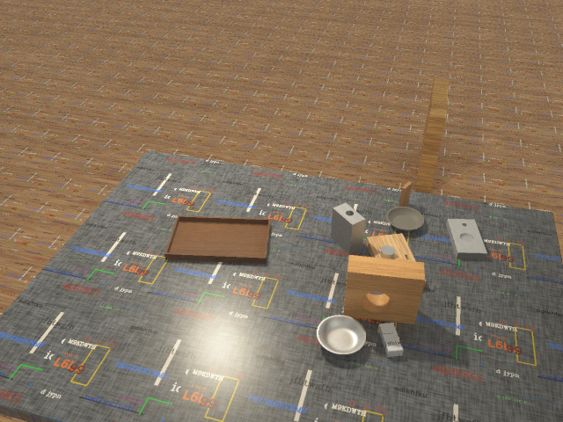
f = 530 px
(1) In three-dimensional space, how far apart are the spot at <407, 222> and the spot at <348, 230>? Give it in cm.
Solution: 16.9 cm
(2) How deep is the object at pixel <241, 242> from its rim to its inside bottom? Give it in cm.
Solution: 1.1 cm
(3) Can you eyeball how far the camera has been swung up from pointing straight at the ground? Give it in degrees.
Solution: 52 degrees
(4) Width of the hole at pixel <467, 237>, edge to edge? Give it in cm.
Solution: 2.8 cm
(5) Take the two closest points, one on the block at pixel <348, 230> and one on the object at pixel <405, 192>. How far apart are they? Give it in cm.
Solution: 14.8 cm
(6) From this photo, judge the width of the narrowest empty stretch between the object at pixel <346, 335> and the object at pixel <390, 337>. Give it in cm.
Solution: 2.8 cm
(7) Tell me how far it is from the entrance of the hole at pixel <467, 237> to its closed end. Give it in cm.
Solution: 0.5 cm
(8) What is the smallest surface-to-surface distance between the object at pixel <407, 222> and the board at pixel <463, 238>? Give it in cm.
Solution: 4.9 cm
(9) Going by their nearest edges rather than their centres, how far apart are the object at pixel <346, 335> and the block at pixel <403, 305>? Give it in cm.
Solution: 1.4 cm
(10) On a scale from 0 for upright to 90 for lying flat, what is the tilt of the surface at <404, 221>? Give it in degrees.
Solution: 90 degrees
